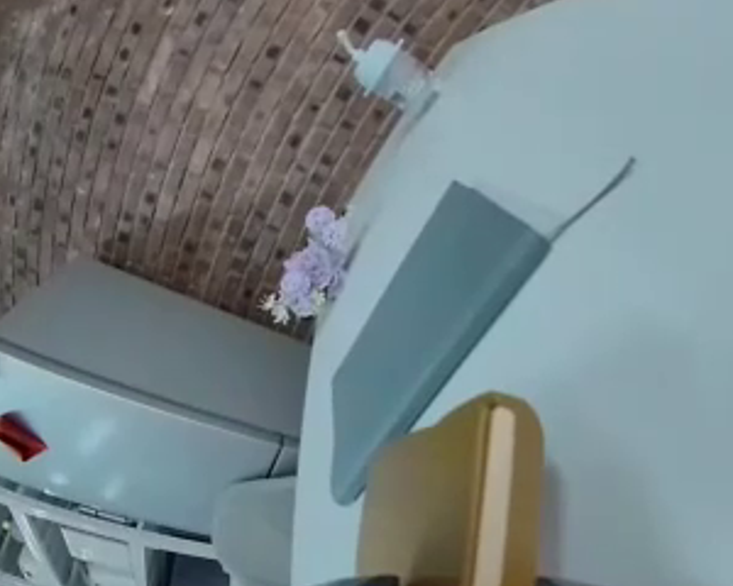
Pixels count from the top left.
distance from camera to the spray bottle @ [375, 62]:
0.670 m
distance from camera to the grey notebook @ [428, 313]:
0.234 m
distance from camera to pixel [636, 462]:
0.083 m
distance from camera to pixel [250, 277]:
1.411 m
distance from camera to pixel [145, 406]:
0.852 m
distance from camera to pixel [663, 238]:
0.114 m
